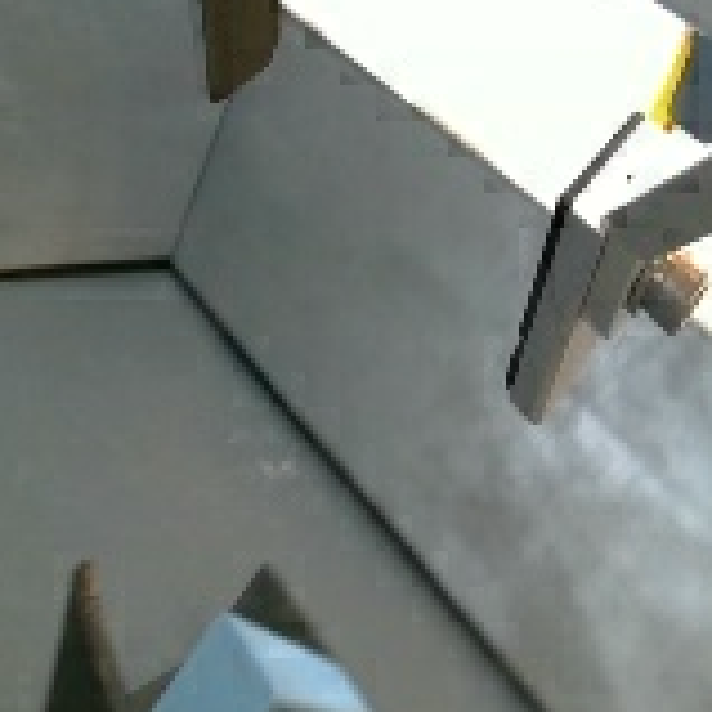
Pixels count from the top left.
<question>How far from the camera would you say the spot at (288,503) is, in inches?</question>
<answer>The distance from the camera to the spot at (288,503) is 16.3 inches.</answer>
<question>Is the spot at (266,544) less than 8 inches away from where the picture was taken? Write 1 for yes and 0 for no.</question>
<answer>0</answer>
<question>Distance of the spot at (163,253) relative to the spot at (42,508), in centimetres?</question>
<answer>The straight-line distance between the spot at (42,508) and the spot at (163,253) is 23.1 centimetres.</answer>
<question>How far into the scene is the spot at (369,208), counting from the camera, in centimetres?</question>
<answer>Measured from the camera, the spot at (369,208) is 51.8 centimetres away.</answer>
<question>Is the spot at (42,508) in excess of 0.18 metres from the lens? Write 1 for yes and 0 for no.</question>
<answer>1</answer>
